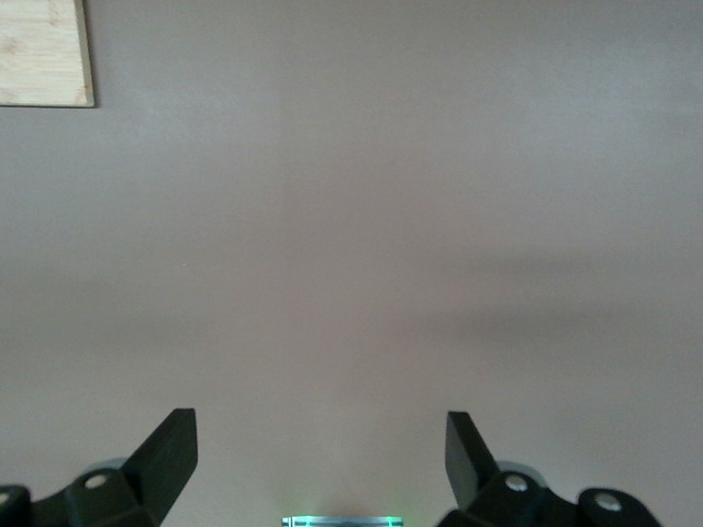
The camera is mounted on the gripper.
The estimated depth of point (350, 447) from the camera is 25.4 inches.
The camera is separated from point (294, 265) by 22.8 inches.
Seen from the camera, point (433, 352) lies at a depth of 24.0 inches.
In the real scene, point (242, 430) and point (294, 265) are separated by 10.7 inches, point to point.
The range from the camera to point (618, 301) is 23.3 inches.
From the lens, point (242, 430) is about 25.1 inches away.
